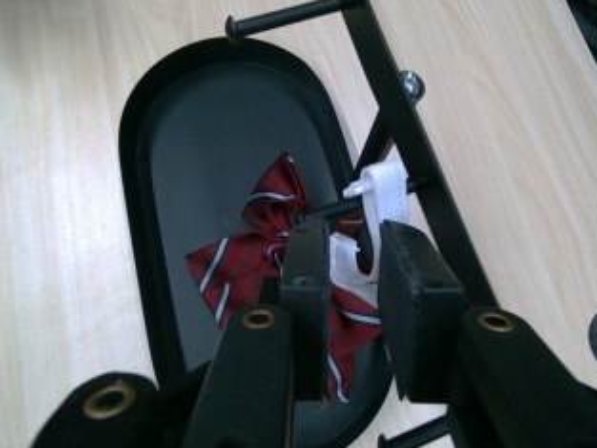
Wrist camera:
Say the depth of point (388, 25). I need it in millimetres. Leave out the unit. 357
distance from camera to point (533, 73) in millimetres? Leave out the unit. 352
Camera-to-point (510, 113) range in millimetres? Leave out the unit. 341
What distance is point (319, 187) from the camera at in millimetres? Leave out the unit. 314
